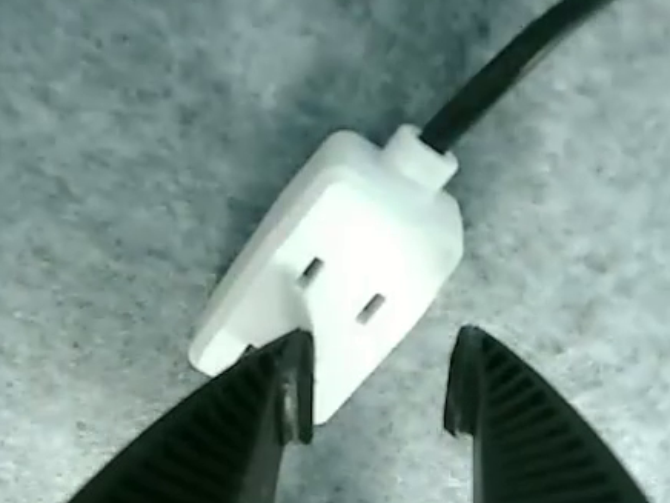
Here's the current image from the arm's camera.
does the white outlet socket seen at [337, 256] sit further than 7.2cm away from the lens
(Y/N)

Y

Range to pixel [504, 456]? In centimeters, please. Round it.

about 9cm

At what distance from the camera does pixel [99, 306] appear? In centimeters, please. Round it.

about 14cm

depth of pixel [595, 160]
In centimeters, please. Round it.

about 11cm

